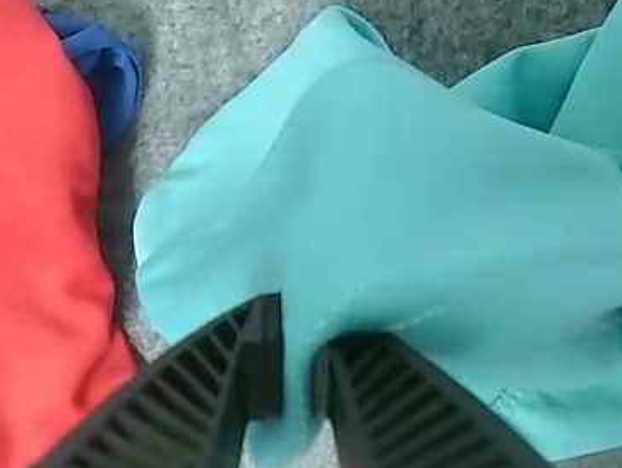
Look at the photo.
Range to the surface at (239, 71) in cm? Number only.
25.6
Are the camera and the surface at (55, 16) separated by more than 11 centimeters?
Yes.
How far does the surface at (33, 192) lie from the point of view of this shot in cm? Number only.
22.5
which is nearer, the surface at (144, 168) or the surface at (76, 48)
surface at (76, 48)
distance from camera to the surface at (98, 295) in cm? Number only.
25.1
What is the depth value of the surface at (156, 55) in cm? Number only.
26.0
